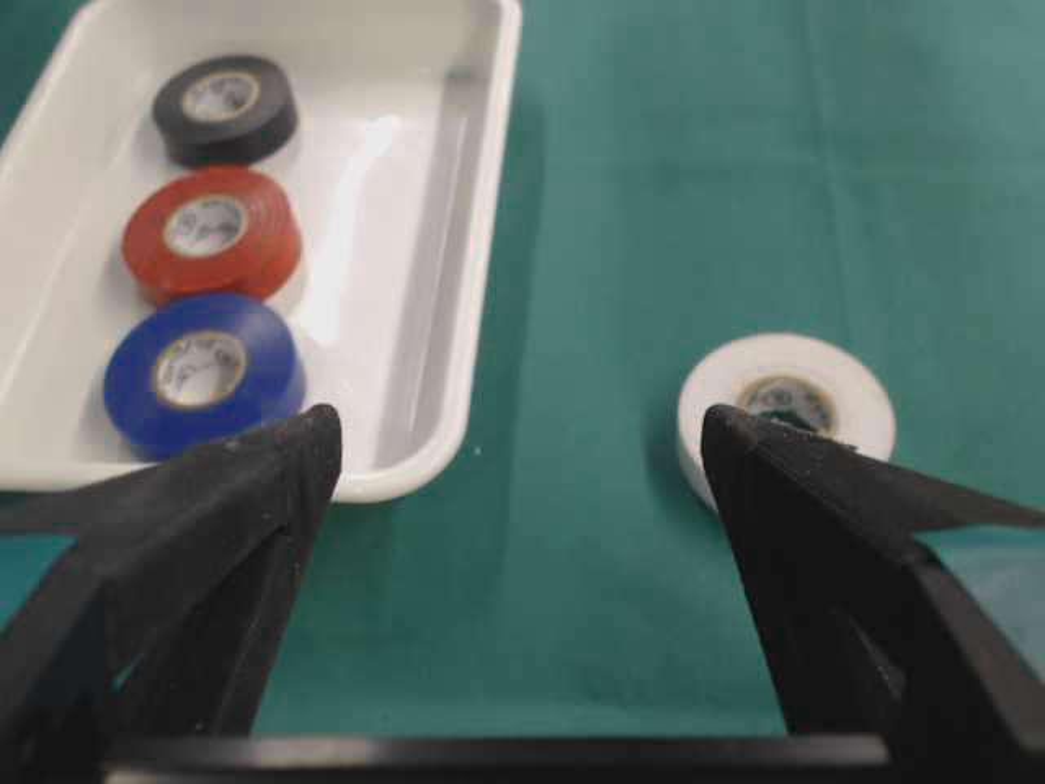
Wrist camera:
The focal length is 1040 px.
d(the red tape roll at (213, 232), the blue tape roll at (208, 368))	3.0 inches
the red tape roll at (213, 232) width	2.9 inches
